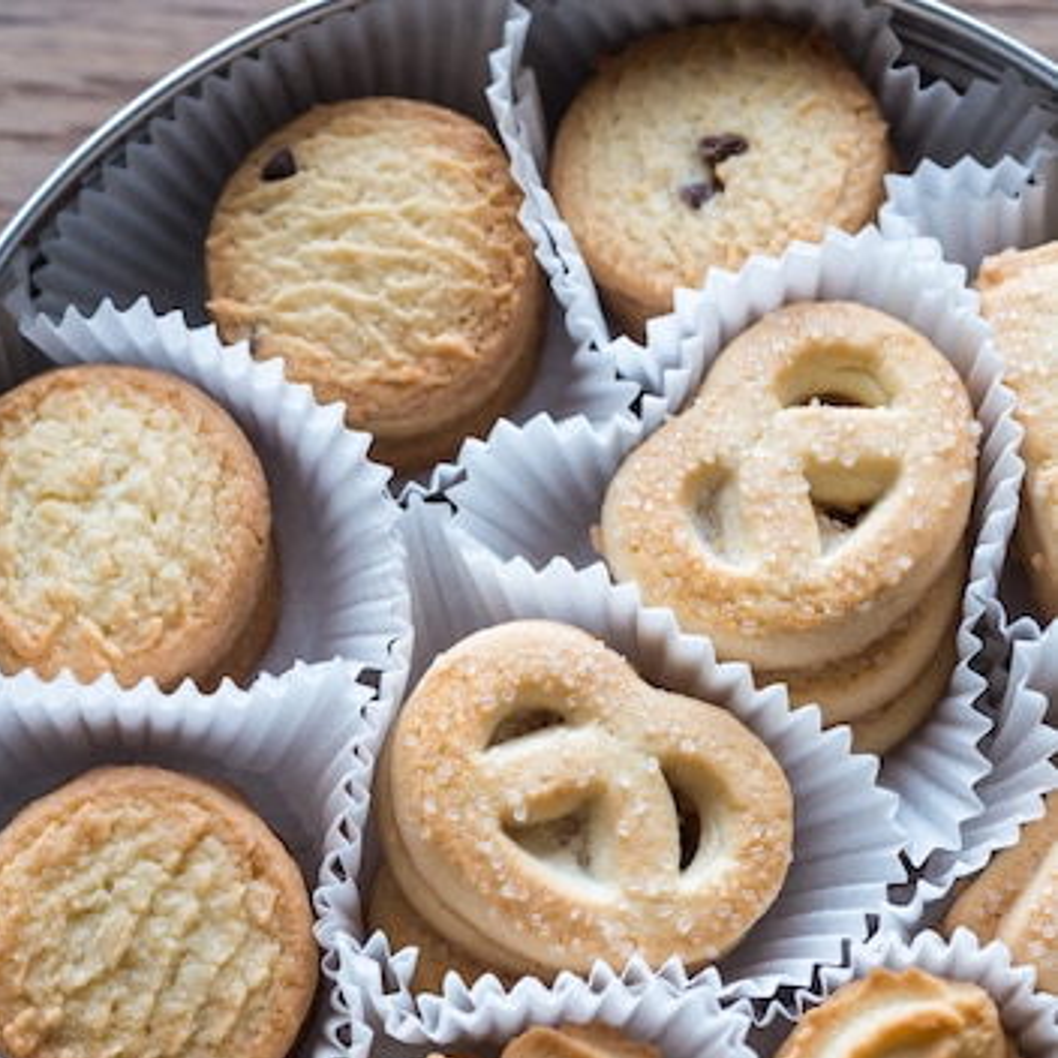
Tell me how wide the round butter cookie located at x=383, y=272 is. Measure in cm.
Around 4.7 centimeters
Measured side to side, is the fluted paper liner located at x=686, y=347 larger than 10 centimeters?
Nope
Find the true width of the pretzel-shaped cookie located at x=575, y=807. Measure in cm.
Around 5.0 centimeters
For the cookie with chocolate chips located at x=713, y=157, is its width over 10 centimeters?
Nope
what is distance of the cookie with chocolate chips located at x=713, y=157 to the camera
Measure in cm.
Around 48.7 centimeters
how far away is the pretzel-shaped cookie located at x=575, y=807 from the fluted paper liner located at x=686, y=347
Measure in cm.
Around 6.3 centimeters
